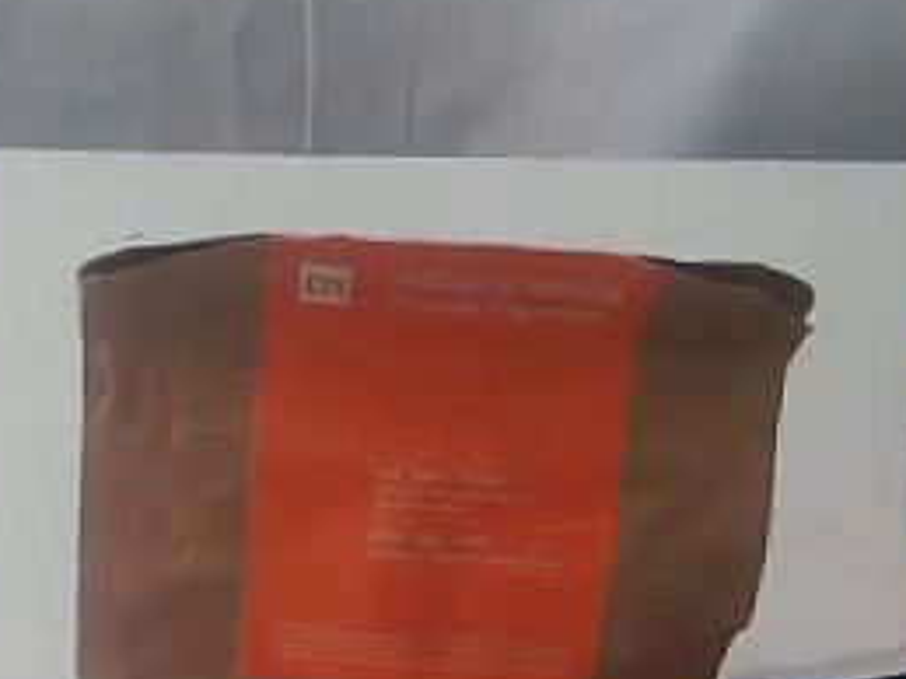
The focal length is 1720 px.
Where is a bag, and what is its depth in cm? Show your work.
Position in the image: (428, 502)
Opposite edges: (82, 625), (729, 637)
Size in pixels = √((729 - 82)² + (637 - 625)²) = 647 px
True size ≈ 11.8 cm
Distance from the camera = focal length × true size / size in pixels = 1720 × 11.8 / 647 = 31.4 cm
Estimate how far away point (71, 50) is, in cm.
76.0
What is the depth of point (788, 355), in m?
0.294
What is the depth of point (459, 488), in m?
0.301
